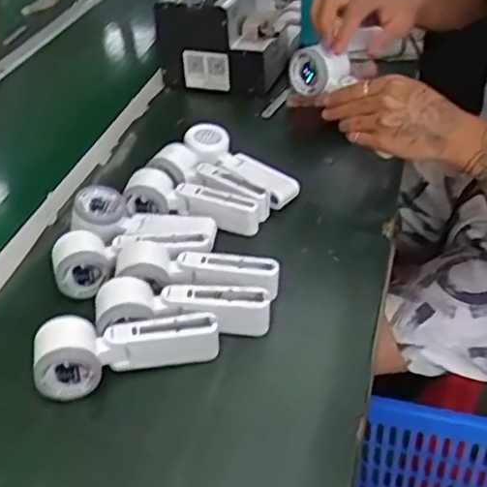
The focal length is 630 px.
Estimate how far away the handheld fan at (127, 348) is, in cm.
58.1
